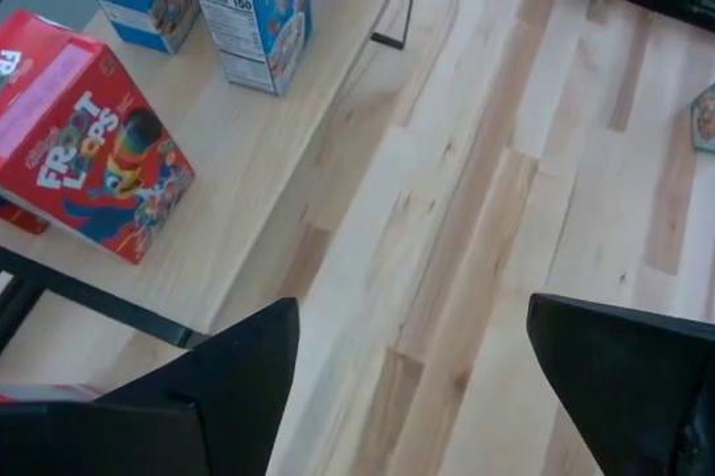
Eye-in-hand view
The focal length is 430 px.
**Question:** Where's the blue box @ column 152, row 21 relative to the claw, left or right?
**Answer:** left

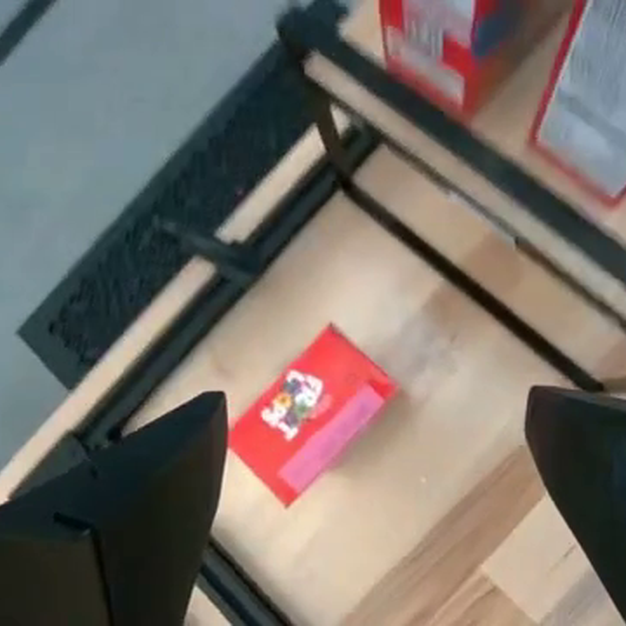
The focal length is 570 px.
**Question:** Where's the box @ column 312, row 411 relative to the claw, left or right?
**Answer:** left

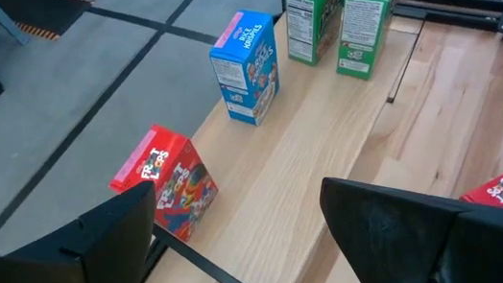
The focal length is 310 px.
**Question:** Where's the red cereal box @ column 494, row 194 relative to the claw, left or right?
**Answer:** right

